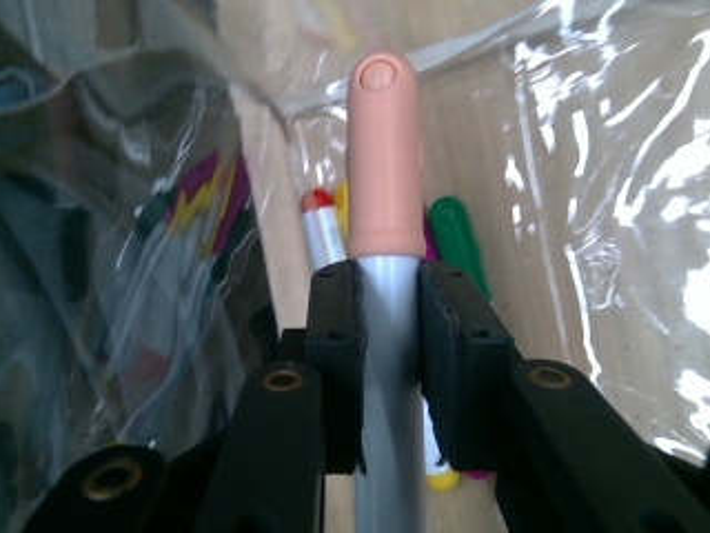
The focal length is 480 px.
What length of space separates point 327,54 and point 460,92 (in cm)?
6.2

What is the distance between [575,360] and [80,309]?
235 mm

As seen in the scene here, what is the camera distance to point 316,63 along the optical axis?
218mm

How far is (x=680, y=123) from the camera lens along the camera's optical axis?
0.649 feet

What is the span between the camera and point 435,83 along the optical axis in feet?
0.693

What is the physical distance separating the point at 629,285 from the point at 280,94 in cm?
17.1

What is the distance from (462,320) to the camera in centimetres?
7.7

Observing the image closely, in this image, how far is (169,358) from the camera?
0.247m

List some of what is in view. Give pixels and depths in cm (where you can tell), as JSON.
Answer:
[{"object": "grey marker", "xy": [387, 367], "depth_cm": 9.4}, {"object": "clear pouch", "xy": [642, 223]}]

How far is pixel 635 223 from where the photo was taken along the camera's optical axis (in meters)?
0.200

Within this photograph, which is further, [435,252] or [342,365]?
[435,252]

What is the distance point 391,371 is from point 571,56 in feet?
0.576

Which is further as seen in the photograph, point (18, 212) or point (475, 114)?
point (18, 212)

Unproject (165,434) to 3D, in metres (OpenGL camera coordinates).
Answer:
(-0.099, -0.087, -0.248)

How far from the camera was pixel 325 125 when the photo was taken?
0.216 metres

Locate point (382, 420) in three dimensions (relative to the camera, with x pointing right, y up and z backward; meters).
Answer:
(0.005, -0.029, -0.091)

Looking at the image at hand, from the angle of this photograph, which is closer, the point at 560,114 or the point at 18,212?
the point at 560,114

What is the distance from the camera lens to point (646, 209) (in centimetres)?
20.0
